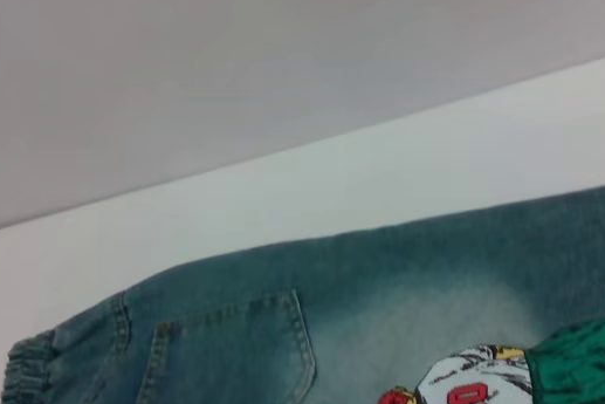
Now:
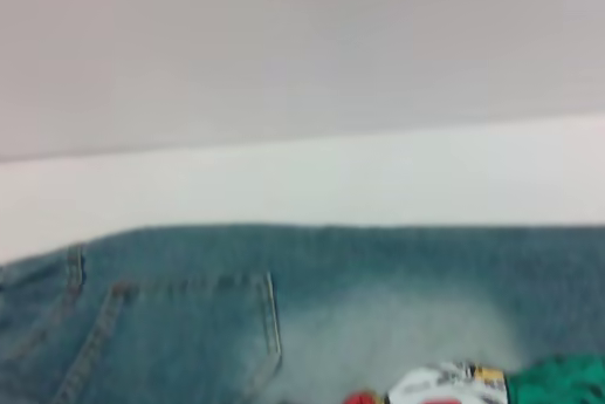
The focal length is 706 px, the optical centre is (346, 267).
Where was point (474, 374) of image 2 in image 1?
[496, 355]
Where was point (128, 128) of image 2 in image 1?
[150, 174]
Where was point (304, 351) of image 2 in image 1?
[337, 360]
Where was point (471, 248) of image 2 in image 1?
[478, 233]
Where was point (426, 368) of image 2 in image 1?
[451, 357]
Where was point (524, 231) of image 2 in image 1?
[527, 207]
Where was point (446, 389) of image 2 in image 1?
[471, 374]
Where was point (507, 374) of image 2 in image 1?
[526, 350]
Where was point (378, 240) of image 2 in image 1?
[391, 241]
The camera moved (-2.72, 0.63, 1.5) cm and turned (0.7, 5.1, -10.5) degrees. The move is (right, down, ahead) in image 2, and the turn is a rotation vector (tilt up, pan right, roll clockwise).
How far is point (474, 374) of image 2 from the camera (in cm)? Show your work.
Same point in image 1: (496, 355)
Lens distortion: small
Corrected for the turn = (496, 355) rotated by (-0.7, -5.1, 10.5) degrees = (413, 382)
Disparity in x = 413 - 474 = -61 px
Pixels from centre = 413 - 346 = 67 px
Depth = (focal length × move right - pixels from centre × move ahead) / disparity = (706 × (-2.72) - 67 × 1.5) / (-61) = (-1920.32 - 100.5) / (-61) = -2020.82 / (-61) = 33.1 cm
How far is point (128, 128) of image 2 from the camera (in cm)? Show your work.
Same point in image 1: (150, 174)
Lens distortion: small
Corrected for the turn = (150, 174) rotated by (-0.7, -5.1, 10.5) degrees = (101, 139)
Disparity in x = 101 - 128 = -27 px
Pixels from centre = 101 - 346 = -245 px
Depth = (focal length × move right - pixels from centre × move ahead) / disparity = (706 × (-2.72) - (-245) × 1.5) / (-27) = (-1920.32 - (-367.5)) / (-27) = -1552.82 / (-27) = 57.5 cm
